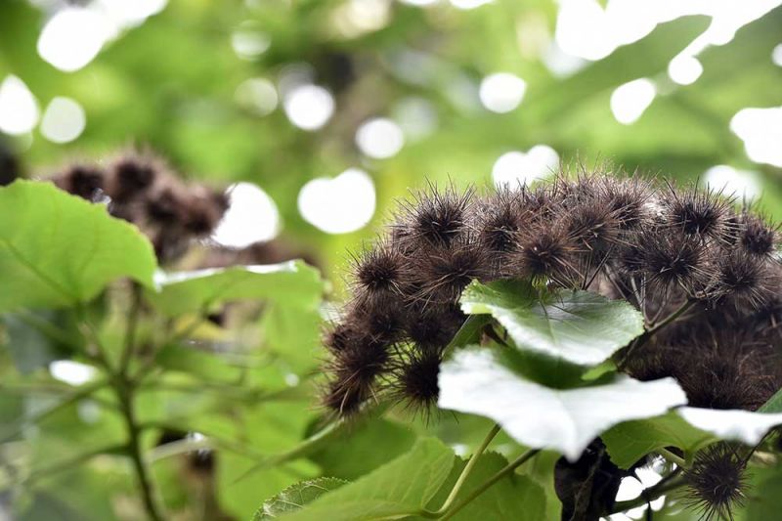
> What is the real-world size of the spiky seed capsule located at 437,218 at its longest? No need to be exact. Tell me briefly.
3 cm end to end.
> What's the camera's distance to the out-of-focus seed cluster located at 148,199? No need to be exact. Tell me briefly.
The depth is 92 cm.
